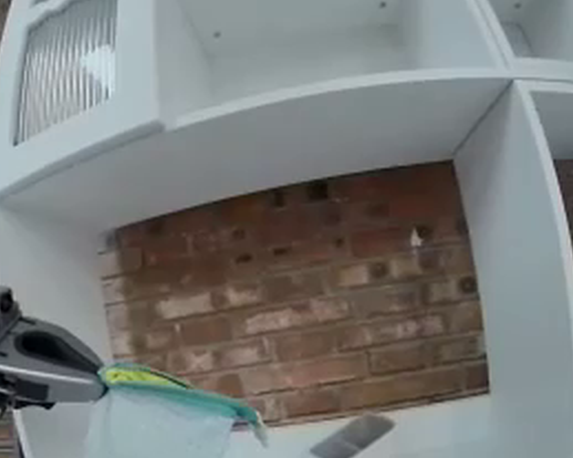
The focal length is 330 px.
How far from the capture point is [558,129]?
442 millimetres

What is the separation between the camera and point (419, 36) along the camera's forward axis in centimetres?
56.3

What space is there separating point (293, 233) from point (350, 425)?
14.78 inches

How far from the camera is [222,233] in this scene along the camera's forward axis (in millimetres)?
680

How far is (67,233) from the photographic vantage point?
55.8 centimetres

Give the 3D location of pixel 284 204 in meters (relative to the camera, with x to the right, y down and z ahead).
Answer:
(-0.004, -0.049, 0.680)

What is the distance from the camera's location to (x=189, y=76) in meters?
0.524

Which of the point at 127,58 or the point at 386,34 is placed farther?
the point at 386,34

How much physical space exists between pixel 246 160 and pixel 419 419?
500mm

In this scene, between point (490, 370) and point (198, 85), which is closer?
point (490, 370)

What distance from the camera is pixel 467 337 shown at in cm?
58.0

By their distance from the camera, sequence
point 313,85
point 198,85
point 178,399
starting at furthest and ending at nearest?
point 198,85 > point 313,85 > point 178,399

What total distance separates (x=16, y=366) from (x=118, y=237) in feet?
1.727

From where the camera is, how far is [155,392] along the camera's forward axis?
0.794ft

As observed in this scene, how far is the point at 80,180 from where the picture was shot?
17.29 inches

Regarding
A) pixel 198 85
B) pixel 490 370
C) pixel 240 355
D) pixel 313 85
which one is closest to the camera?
pixel 313 85

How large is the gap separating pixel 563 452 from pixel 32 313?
2.458ft

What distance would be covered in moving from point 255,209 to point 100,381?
18.94 inches

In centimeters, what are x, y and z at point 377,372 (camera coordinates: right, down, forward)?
(17.7, 26.9, 58.2)

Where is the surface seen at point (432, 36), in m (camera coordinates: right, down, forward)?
(0.228, -0.322, 0.513)

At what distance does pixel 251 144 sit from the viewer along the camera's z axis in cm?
46.1

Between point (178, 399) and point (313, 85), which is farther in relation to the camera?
point (313, 85)

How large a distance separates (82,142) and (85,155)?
1.7cm
